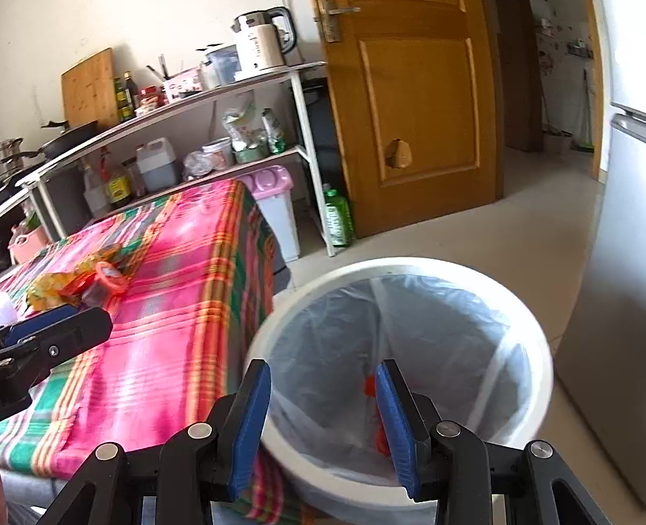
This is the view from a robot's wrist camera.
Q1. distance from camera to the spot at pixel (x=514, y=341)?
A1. 0.234 meters.

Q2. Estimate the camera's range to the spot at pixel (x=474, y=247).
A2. 1.168 meters.

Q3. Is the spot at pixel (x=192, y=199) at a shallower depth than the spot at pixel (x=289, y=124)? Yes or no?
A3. Yes.

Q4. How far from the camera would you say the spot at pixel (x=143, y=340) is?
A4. 0.224 meters.

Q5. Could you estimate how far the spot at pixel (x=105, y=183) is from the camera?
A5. 1.132 meters.

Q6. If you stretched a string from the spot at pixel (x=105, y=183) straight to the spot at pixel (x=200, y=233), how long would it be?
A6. 1.128 meters.

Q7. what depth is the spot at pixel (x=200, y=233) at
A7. 0.386 meters.

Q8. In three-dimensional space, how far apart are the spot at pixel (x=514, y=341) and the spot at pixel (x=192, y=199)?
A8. 0.525 meters.

